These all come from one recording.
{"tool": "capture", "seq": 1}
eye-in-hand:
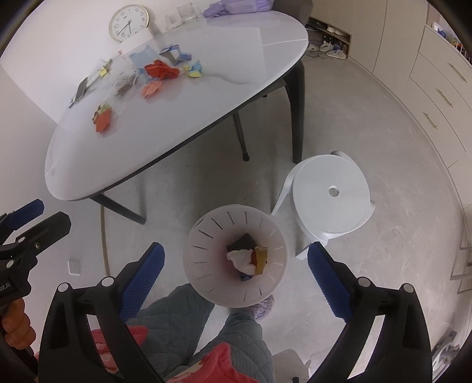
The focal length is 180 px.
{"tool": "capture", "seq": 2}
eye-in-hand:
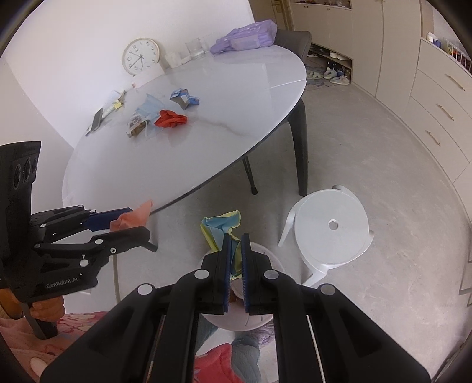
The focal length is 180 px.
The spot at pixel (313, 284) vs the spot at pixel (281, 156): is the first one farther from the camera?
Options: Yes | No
No
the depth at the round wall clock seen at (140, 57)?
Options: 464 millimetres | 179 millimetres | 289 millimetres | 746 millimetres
746 millimetres
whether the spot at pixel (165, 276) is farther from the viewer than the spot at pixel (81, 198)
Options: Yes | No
Yes
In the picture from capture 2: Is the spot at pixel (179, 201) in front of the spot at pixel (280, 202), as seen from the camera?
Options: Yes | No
No
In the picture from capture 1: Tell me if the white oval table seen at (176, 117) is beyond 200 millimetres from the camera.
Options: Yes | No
Yes
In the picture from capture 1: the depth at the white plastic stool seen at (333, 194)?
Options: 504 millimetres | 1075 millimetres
504 millimetres
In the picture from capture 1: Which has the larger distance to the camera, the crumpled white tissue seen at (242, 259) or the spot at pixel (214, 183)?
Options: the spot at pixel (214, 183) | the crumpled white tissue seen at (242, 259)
the spot at pixel (214, 183)
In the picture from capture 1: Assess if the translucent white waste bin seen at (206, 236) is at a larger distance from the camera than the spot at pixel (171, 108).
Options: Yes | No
Yes
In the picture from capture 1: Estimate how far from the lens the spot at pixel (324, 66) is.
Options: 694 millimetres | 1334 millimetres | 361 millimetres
1334 millimetres
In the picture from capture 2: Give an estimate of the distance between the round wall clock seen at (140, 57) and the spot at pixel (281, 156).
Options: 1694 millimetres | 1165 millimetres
1165 millimetres
